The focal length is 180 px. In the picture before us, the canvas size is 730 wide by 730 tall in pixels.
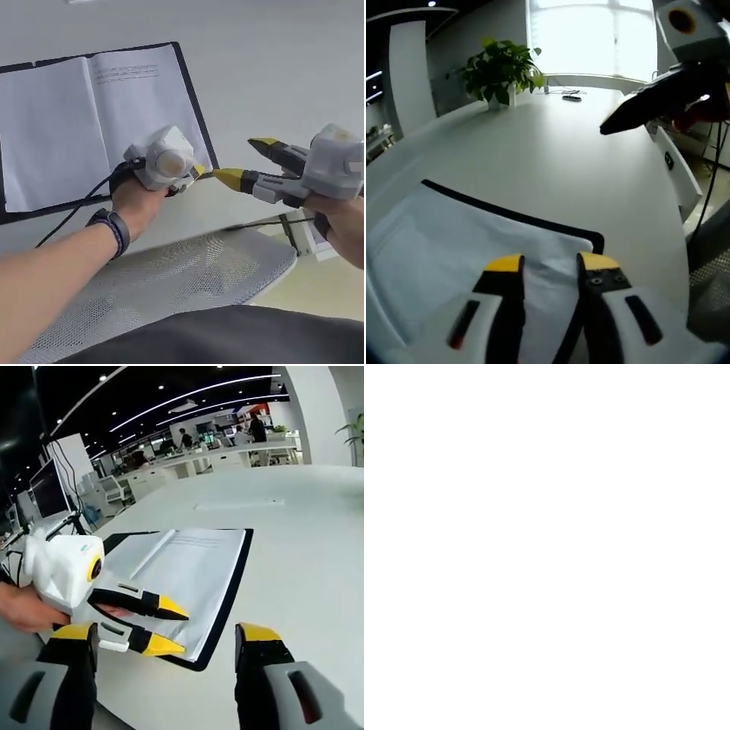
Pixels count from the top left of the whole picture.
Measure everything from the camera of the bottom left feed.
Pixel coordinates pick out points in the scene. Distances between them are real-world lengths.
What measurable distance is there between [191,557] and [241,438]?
4857 mm

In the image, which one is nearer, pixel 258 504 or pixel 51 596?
pixel 51 596

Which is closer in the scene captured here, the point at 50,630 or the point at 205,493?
the point at 50,630

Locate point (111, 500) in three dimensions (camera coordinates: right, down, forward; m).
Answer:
(-1.335, -0.909, 3.232)

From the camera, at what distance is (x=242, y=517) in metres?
0.46

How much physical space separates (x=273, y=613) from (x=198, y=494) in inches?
24.27

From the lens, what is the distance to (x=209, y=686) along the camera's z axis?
15.2 centimetres

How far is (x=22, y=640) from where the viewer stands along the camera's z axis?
0.25 metres

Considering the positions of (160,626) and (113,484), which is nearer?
(160,626)

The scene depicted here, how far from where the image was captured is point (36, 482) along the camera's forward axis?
614mm

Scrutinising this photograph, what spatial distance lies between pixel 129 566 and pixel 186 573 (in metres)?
0.15

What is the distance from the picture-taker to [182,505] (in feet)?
2.21

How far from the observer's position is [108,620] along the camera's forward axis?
0.561 ft

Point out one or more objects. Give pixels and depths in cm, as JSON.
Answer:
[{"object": "folder", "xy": [228, 590], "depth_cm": 26.5}]

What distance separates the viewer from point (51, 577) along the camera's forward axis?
13.0 cm

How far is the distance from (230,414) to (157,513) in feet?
16.65

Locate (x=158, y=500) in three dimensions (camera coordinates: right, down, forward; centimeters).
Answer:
(-11.3, -23.4, 86.3)

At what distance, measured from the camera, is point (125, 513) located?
33.42 inches
